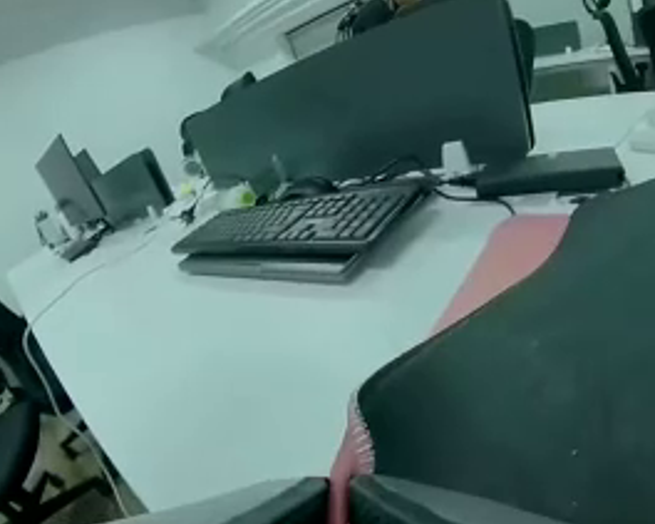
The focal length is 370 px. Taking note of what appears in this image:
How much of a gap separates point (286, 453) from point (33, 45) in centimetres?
463.4

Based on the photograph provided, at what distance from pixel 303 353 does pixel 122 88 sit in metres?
4.49

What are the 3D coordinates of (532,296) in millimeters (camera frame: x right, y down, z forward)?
(152, 24, 257)

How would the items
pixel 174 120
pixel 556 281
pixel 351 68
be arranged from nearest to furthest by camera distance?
1. pixel 556 281
2. pixel 351 68
3. pixel 174 120

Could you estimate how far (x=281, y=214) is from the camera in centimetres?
54.7

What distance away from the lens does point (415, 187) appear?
0.44 metres

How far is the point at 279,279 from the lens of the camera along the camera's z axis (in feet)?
1.49

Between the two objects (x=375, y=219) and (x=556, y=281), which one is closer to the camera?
(x=556, y=281)

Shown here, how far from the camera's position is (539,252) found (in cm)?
30.8

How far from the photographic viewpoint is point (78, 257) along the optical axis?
1.37m

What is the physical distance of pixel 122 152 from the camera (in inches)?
145.49

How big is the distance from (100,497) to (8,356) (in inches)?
33.41

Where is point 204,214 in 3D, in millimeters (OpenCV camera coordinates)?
(-338, -132, 1017)

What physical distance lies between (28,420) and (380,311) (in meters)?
1.39

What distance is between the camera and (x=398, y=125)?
0.60 metres

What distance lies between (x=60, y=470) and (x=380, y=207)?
2.24 metres

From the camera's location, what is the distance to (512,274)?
29.7 cm

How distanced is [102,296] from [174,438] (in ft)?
1.80

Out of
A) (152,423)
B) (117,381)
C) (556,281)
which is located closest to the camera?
(556,281)

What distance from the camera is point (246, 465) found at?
8.91 inches

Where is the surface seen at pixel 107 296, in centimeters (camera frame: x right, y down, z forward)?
(-44.0, 6.4, 69.7)

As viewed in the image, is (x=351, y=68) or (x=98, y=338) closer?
(x=98, y=338)

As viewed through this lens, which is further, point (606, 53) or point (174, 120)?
point (174, 120)
